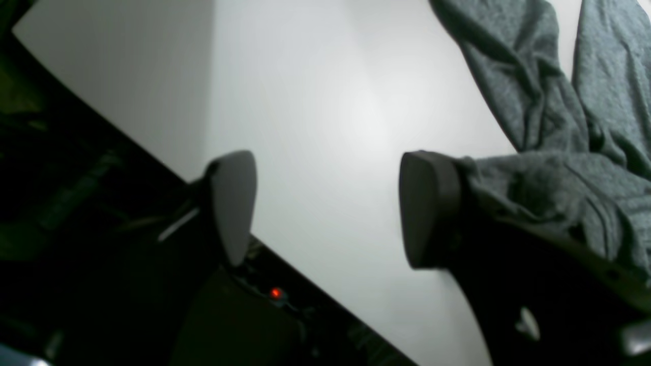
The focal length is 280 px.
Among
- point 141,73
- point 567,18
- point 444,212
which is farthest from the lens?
point 567,18

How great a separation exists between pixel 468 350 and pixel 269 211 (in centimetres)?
18.8

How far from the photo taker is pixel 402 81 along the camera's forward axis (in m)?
0.230

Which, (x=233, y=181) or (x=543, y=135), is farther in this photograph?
(x=543, y=135)

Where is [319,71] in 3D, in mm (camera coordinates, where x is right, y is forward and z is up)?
(-9, 216, 89)

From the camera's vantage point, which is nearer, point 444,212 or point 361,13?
point 444,212

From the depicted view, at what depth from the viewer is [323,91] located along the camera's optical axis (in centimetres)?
21.5

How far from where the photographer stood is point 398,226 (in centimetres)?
21.3

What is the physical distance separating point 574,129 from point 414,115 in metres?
0.156

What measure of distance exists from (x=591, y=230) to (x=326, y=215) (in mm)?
236

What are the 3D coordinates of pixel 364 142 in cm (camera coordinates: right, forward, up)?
(2.7, 21.7, 3.4)

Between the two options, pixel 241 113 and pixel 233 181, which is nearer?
pixel 233 181

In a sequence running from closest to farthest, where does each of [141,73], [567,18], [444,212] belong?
[444,212]
[141,73]
[567,18]

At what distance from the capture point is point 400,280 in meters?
0.208

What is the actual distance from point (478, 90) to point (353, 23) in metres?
0.124

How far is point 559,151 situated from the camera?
0.803 ft

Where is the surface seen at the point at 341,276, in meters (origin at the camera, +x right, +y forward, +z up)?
(0.007, 0.200, -0.065)

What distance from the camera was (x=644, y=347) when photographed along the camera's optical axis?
0.040 metres

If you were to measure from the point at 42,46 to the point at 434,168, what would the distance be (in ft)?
0.849

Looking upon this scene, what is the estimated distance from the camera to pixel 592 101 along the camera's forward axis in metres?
0.264

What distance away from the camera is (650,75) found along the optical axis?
305 millimetres

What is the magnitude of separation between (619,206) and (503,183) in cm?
12.8

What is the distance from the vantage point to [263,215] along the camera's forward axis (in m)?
0.194
